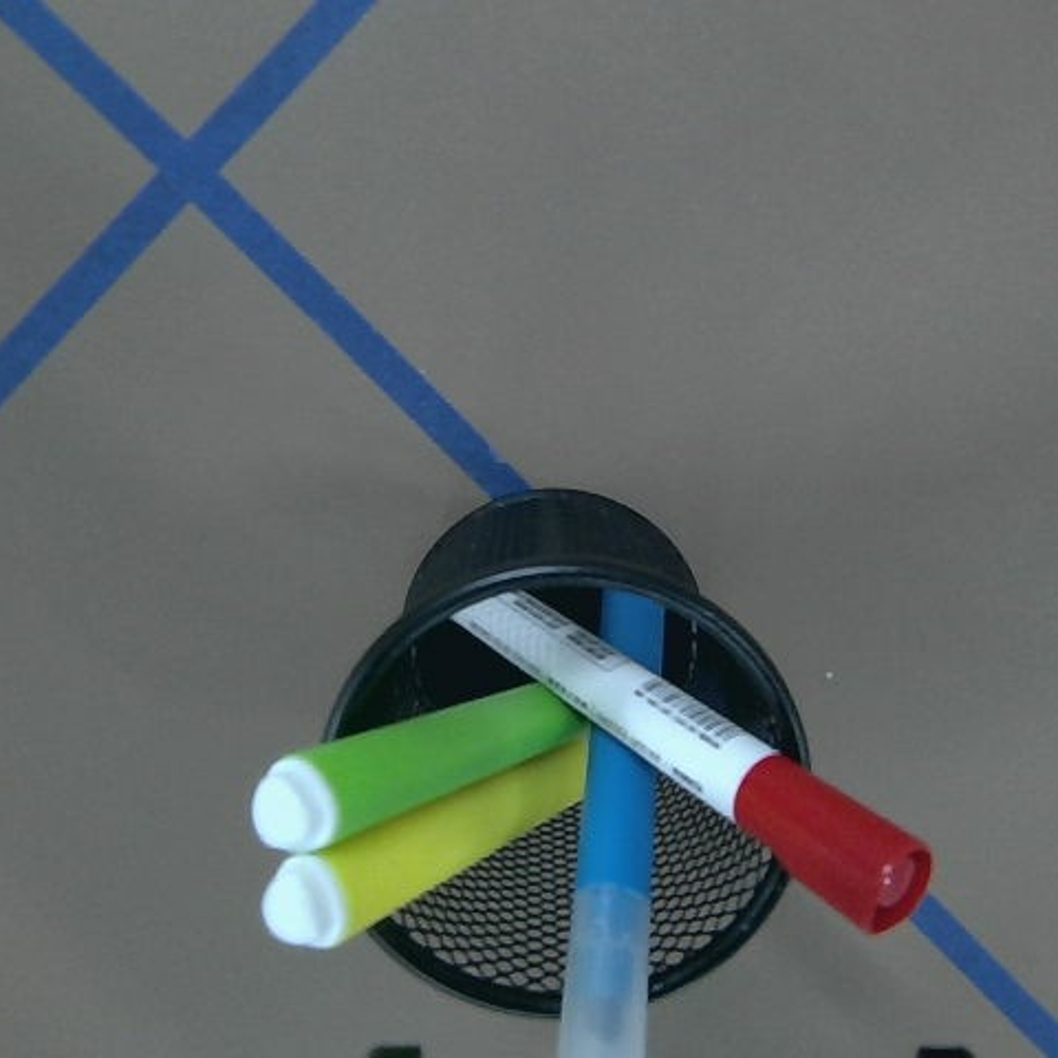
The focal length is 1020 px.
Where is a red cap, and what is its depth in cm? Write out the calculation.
Pixel: (845, 849)
Endpoints: (804, 882), (856, 803)
Span in the image = √((856 - 804)² + (882 - 803)²) = 95 px
True span ≈ 1.5 cm
Distance from the camera = focal length × true span / span in the image = 1020 × 1.5 / 95 = 16.1 cm
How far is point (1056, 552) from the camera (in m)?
0.277
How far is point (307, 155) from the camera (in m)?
0.248
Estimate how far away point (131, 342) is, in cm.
25.4
